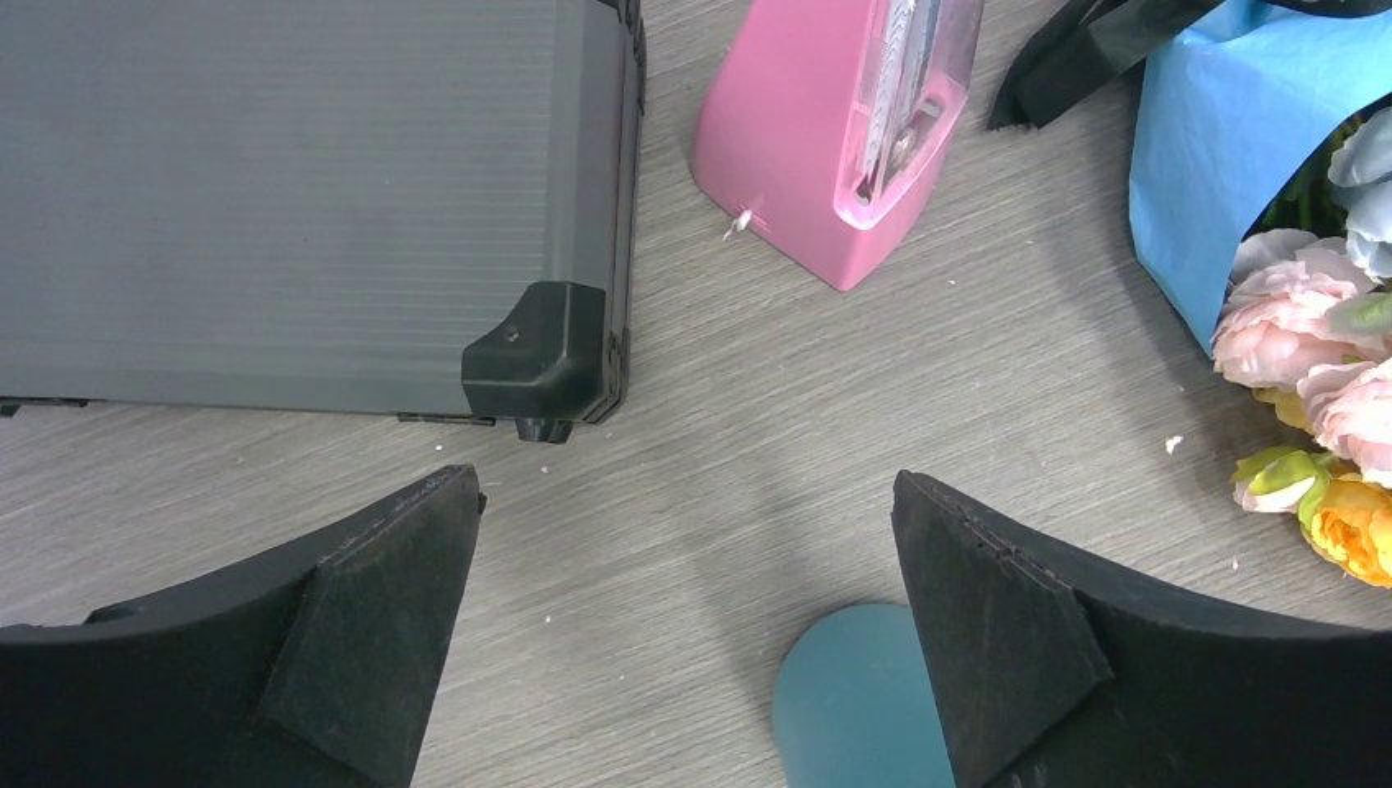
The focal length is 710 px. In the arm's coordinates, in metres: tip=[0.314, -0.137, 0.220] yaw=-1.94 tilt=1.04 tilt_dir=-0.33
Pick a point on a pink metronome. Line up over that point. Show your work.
Pink metronome: at (837, 89)
Going straight down, the gripper lands at: (710, 500)
Error right in the image ≈ 0.046 m
Error up in the image ≈ 0.133 m
Image right, in the arm's axes = (cos(yaw), sin(yaw)) = (cos(-1.94), sin(-1.94)) = (-0.361, -0.933)
Image up, in the arm's axes = (-sin(yaw), cos(yaw)) = (0.933, -0.361)
Move = error right · image right + error up · image up = 0.046 · (-0.361, -0.933) + 0.133 · (0.933, -0.361) = (0.107, -0.091) m
Target = tip + move = (0.314, -0.137) + (0.107, -0.091) = (0.421, -0.228) m
Distance to move = √(0.107² + (-0.091)²) = 0.140 m
Lined up before the move (within 0.02 m)? 0.140 ≥ 0.02, so no
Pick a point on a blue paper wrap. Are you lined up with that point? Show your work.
Blue paper wrap: at (1268, 73)
Going straight down, the gripper lands at: (710, 500)
Error right in the image ≈ 0.211 m
Error up in the image ≈ 0.156 m
Image right, in the arm's axes = (cos(yaw), sin(yaw)) = (cos(-1.94), sin(-1.94)) = (-0.361, -0.933)
Image up, in the arm's axes = (-sin(yaw), cos(yaw)) = (0.933, -0.361)
Move = error right · image right + error up · image up = 0.211 · (-0.361, -0.933) + 0.156 · (0.933, -0.361) = (0.069, -0.253) m
Target = tip + move = (0.314, -0.137) + (0.069, -0.253) = (0.383, -0.390) m
Distance to move = √(0.069² + (-0.253)²) = 0.262 m
Lined up (within 0.02 m)? 0.262 ≥ 0.02, so no
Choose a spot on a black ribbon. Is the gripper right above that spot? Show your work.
Black ribbon: at (1098, 36)
Going straight down, the gripper lands at: (710, 500)
Error right in the image ≈ 0.170 m
Error up in the image ≈ 0.196 m
Image right, in the arm's axes = (cos(yaw), sin(yaw)) = (cos(-1.94), sin(-1.94)) = (-0.361, -0.933)
Image up, in the arm's axes = (-sin(yaw), cos(yaw)) = (0.933, -0.361)
Move = error right · image right + error up · image up = 0.170 · (-0.361, -0.933) + 0.196 · (0.933, -0.361) = (0.121, -0.229) m
Target = tip + move = (0.314, -0.137) + (0.121, -0.229) = (0.435, -0.366) m
Distance to move = √(0.121² + (-0.229)²) = 0.259 m
Lined up (within 0.02 m)? 0.259 ≥ 0.02, so no
